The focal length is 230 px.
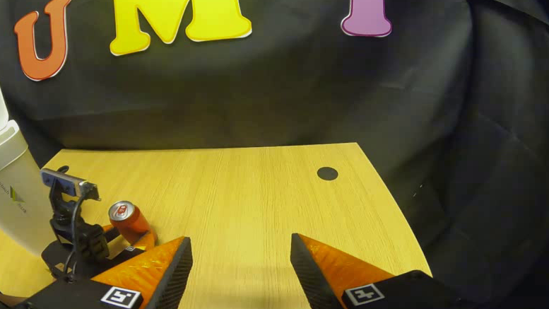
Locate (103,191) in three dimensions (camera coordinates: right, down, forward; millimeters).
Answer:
(-438, 122, 459)

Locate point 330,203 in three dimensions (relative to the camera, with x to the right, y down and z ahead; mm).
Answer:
(126, 124, 482)

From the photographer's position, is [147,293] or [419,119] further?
[419,119]

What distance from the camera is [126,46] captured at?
396 mm

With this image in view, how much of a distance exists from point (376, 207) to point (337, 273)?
16.44 inches

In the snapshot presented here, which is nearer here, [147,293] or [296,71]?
[147,293]

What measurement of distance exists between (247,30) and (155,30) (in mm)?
216

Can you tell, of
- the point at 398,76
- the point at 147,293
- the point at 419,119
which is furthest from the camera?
the point at 419,119

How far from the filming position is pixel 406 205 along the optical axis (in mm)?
803

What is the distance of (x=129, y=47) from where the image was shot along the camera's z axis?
400mm

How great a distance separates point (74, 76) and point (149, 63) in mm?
262

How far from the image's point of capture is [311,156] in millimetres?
634

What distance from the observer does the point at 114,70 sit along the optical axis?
0.43m

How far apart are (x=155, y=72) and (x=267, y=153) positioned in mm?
392

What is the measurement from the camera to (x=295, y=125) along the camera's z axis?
2.041ft

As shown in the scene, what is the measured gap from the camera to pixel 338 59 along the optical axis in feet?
1.60

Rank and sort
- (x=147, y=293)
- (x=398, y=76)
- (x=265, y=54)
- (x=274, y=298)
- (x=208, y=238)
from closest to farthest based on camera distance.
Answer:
(x=147, y=293), (x=274, y=298), (x=208, y=238), (x=265, y=54), (x=398, y=76)

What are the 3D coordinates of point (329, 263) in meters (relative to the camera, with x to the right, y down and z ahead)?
(0.033, 0.069, 0.110)

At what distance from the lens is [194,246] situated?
377 millimetres

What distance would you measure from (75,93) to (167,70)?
1.064ft

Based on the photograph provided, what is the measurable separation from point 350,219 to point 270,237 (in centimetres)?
16.8

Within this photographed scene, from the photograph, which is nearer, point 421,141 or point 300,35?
point 300,35

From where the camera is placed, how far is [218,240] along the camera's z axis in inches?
15.60
